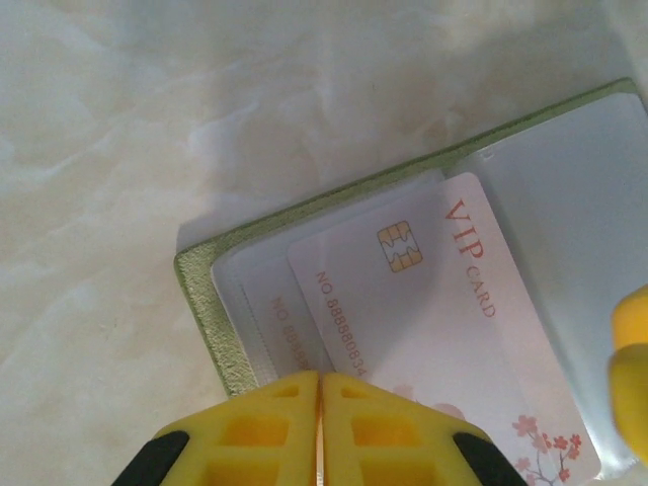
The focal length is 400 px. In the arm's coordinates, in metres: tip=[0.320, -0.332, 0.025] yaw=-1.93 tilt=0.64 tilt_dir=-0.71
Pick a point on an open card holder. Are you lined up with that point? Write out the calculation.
Open card holder: pixel (567, 183)
Where the gripper would land if it went straight down: (310, 382)
Error right in the picture ~ 0.077 m
Error up in the picture ~ 0.058 m
Picture right, in the arm's axes = (cos(yaw), sin(yaw)) = (cos(-1.93), sin(-1.93)) = (-0.352, -0.936)
Picture up, in the arm's axes = (-sin(yaw), cos(yaw)) = (0.936, -0.352)
Move = error right * picture right + error up * picture up = 0.077 * (-0.352, -0.936) + 0.058 * (0.936, -0.352) = (0.027, -0.092) m
Goal = tip + move = (0.320, -0.332) + (0.027, -0.092) = (0.347, -0.424) m
Distance to move = sqrt(0.027**2 + (-0.092)**2) = 0.096 m
Lined up (within 0.02 m)? 0.096 >= 0.02, so no
